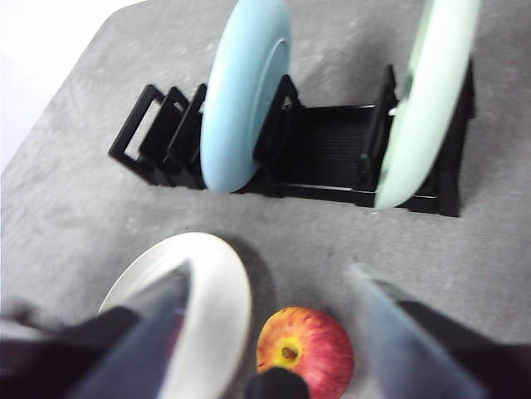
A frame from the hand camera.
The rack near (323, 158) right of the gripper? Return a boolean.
true
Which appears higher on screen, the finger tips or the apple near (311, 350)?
The finger tips are higher in the 2D image.
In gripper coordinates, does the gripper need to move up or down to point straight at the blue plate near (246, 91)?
In the gripper frame, pointing straight at the blue plate near (246, 91) requires the gripper to move up.
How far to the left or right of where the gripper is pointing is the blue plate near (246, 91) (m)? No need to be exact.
0.02 meters left to line up with the blue plate near (246, 91).
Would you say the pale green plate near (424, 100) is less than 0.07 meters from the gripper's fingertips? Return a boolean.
false
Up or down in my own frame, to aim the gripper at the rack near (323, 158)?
For pointing at the rack near (323, 158), the required vertical shift in the gripper's own frame is down.
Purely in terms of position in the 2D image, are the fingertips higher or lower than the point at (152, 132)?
In the 2D image, the fingertips appear lower than the point at (152, 132).
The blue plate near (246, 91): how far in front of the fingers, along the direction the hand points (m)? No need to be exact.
Around 0.19 meters forward.
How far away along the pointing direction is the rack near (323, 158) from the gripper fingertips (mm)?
About 289 millimeters along the axis.
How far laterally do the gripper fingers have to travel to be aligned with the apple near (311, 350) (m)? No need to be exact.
0.03 meters right.
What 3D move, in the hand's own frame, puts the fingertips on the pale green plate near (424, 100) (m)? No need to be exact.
The TCP reaches the pale green plate near (424, 100) after a tool-frame translation of 0.09 meters right, 0.05 meters up and 0.10 meters forward.
